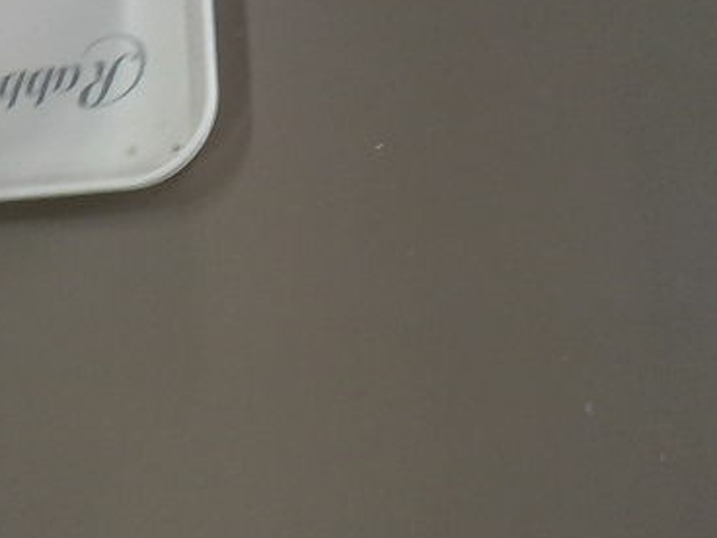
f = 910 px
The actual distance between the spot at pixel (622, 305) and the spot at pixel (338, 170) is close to 10.7 cm.
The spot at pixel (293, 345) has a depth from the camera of 31.6 cm.
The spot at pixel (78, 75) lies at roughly 33.7 cm from the camera.
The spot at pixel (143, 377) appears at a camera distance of 32.1 cm.
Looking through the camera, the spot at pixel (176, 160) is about 32.3 cm away.
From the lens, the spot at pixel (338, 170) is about 32.4 cm away.
